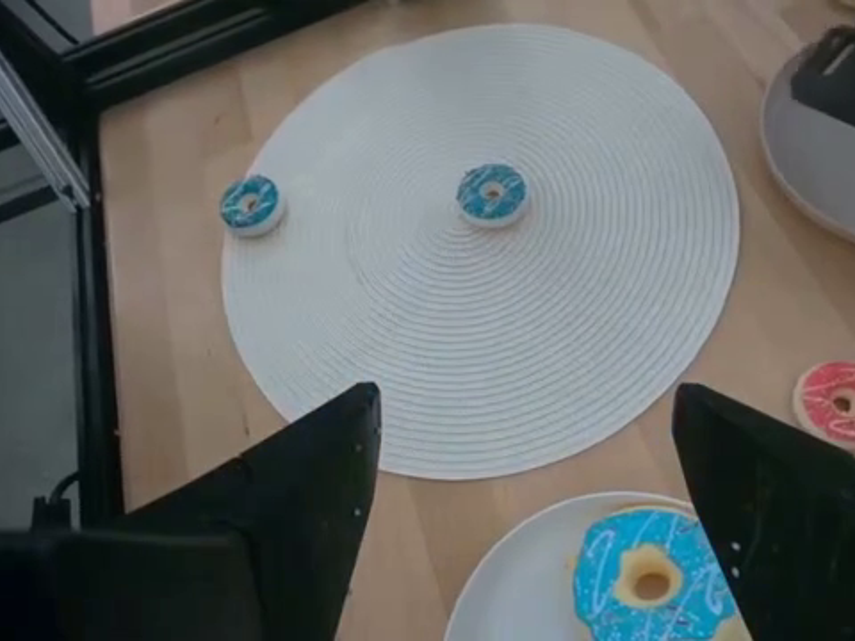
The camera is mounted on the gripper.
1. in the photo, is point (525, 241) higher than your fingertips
Yes
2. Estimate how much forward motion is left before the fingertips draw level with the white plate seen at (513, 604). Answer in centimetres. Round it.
Around 14cm
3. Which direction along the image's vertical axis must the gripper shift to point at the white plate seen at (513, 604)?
Down
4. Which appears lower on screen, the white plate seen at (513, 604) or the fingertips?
The white plate seen at (513, 604)
